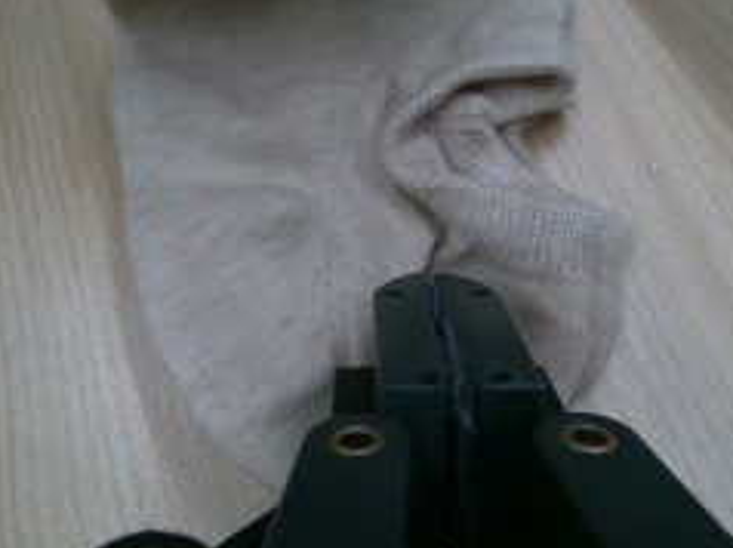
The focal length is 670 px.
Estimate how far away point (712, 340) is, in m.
0.117
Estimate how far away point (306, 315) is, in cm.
10.5
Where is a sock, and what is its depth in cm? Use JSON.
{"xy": [275, 195], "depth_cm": 11.5}
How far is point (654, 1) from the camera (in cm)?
14.9
